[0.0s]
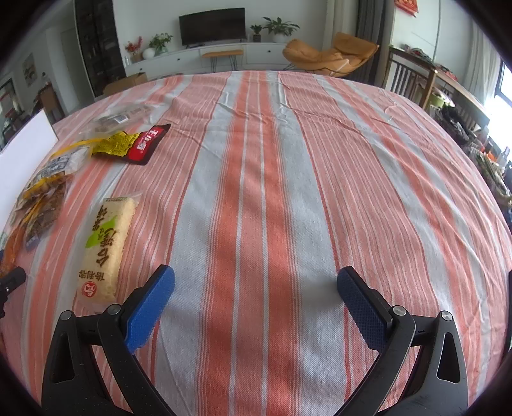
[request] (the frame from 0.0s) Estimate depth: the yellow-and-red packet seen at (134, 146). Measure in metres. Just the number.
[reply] 0.182
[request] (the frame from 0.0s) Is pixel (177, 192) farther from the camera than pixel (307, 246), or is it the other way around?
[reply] pixel (177, 192)
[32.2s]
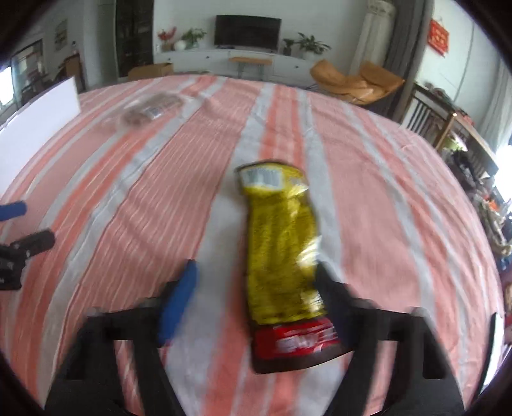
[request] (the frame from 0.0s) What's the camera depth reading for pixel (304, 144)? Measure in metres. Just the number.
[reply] 0.190
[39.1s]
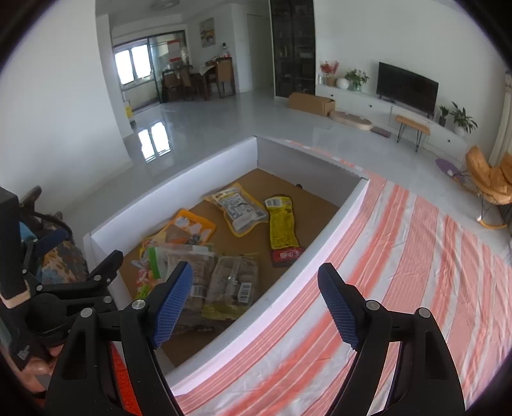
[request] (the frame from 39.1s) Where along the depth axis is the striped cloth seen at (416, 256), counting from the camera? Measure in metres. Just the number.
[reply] 0.302
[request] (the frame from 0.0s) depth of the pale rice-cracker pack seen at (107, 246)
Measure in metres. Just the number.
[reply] 0.106
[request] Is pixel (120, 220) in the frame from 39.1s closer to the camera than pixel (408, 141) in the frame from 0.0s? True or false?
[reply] False.
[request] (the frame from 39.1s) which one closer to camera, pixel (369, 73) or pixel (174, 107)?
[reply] pixel (369, 73)
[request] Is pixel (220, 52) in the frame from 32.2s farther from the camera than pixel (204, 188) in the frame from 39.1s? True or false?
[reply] True.
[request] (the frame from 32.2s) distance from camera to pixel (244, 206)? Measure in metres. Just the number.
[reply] 0.172
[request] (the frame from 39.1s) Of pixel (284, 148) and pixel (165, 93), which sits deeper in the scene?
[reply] pixel (165, 93)
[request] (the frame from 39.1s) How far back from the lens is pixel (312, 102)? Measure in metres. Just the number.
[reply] 2.320
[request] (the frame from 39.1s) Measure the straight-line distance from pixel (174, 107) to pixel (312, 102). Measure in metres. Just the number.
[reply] 2.707
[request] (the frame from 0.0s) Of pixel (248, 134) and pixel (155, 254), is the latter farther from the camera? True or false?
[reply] False.
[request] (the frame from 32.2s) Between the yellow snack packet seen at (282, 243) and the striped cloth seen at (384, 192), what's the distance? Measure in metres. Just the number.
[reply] 0.174
